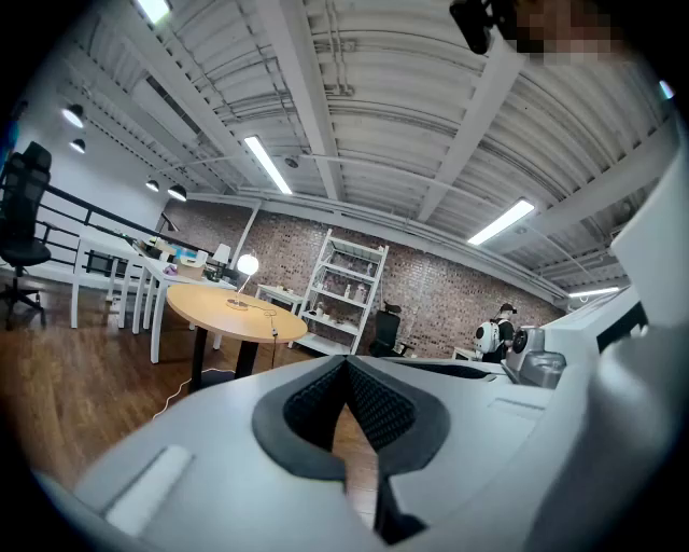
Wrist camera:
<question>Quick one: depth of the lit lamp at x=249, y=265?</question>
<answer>About 0.92 m</answer>
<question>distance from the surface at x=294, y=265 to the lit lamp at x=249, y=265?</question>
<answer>About 2.35 m</answer>
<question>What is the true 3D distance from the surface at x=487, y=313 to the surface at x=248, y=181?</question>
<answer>About 6.19 m</answer>
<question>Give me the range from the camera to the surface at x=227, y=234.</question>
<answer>About 3.54 m</answer>
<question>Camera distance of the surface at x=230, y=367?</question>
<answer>About 1.26 m</answer>
